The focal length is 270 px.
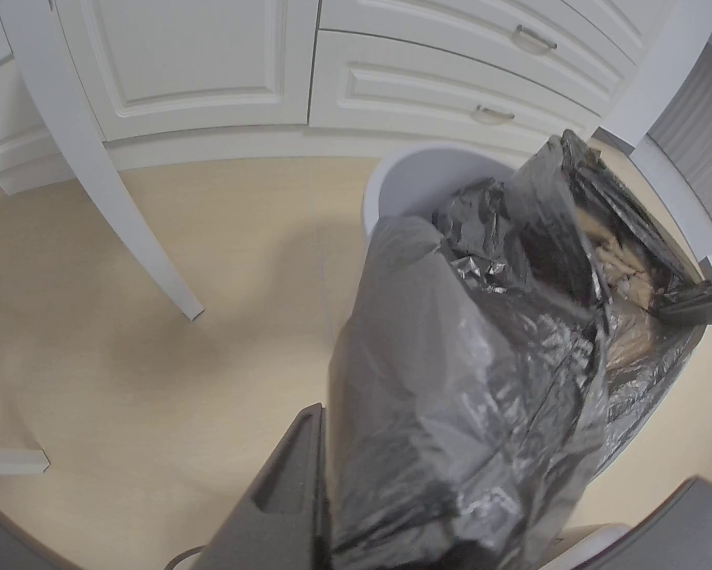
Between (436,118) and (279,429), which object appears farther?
(436,118)

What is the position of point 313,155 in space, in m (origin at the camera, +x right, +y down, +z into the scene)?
(-0.087, -0.279, 0.531)

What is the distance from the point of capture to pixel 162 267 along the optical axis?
0.225 meters

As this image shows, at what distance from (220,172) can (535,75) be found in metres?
0.688

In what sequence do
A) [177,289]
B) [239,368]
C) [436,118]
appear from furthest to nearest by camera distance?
1. [436,118]
2. [239,368]
3. [177,289]

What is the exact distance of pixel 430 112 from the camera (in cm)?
48.0

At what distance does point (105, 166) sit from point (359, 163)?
50.4 cm

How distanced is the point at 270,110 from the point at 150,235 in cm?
34.8

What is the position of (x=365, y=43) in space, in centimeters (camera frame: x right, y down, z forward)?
(2.4, -38.2, 33.2)

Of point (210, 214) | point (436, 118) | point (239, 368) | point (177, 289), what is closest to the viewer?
point (177, 289)

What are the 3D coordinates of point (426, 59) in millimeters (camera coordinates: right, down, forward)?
(133, -388, 372)

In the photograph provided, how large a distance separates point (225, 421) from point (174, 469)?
92mm

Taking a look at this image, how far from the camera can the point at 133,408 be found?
0.848 feet

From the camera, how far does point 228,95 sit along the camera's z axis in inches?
14.17

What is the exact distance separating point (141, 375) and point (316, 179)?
0.455 meters

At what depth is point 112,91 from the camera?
0.269 meters

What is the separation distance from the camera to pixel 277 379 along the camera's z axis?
32.5 cm

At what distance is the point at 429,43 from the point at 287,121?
291 mm

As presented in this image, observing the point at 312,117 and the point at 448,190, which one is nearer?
the point at 448,190

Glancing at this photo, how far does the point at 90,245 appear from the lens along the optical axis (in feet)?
1.096

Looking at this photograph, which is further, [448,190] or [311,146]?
[311,146]

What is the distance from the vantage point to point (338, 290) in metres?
0.405

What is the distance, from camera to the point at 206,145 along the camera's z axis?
1.427 feet
